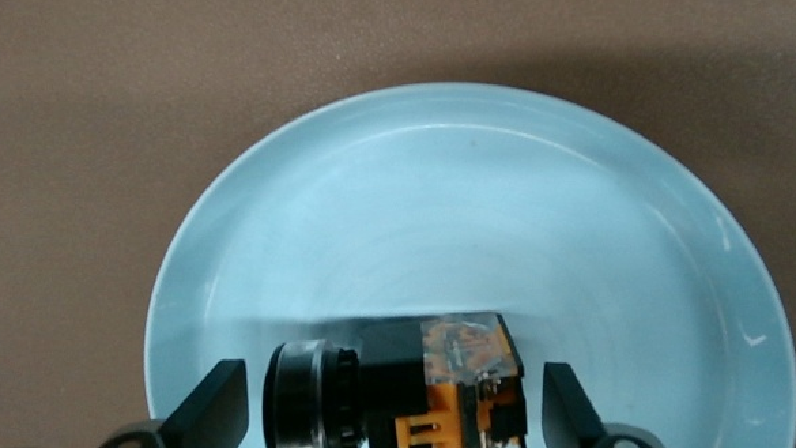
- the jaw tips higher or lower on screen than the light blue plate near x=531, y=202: lower
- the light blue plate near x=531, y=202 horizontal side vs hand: right
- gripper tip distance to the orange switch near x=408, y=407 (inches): 1.3
